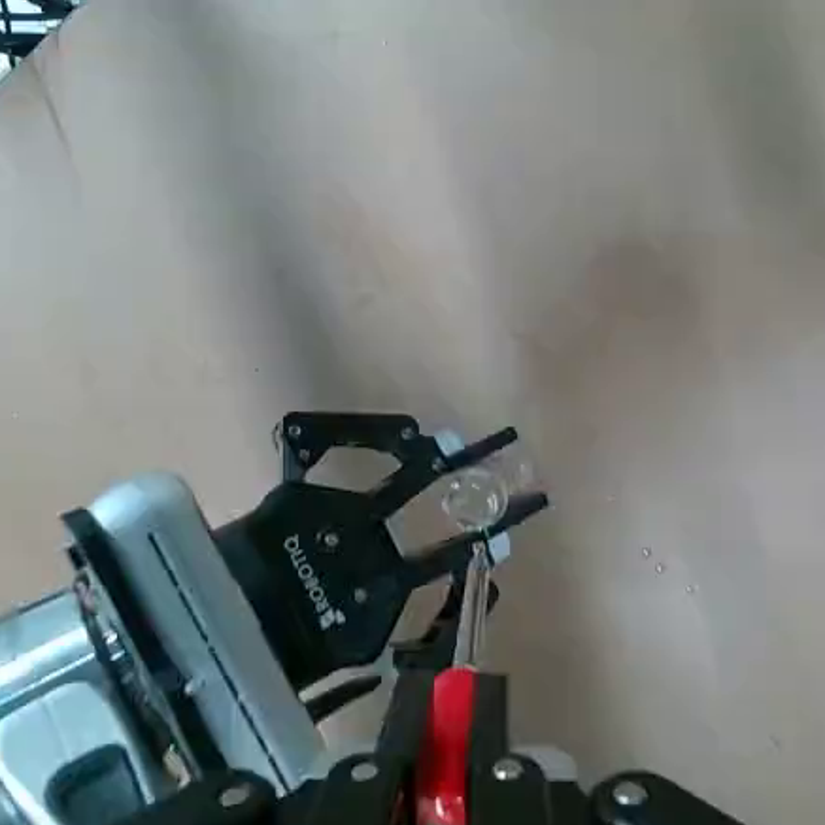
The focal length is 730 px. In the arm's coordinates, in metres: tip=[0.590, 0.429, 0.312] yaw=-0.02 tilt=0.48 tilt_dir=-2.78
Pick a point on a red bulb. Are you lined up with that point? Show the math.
Red bulb: at (448, 746)
Where the gripper would land: (716, 408)
Gap right in the image ≈ 0.010 m, after correcting for the viewing angle (in raw pixels, the point is left of the landing spot)
Gap up in the image ≈ 0.010 m, after correcting for the viewing angle (in raw pixels, the point is below the landing spot)
Image right, in the arm's axes = (cos(yaw), sin(yaw)) = (cos(-0.02), sin(-0.02)) = (1.000, -0.020)
Image up, in the arm's axes = (-sin(yaw), cos(yaw)) = (0.020, 1.000)
Move = gap right × image right + gap up × image up = 0.010 × (1.000, -0.020) + 0.010 × (0.020, 1.000) = (0.010, 0.010) m
Goal = tip + move = (0.590, 0.429) + (0.010, 0.010) = (0.600, 0.439) m
Length of the move = √(0.010² + 0.010²) = 0.014 m
Lined up (within 0.02 m)? 0.014 < 0.02, so yes
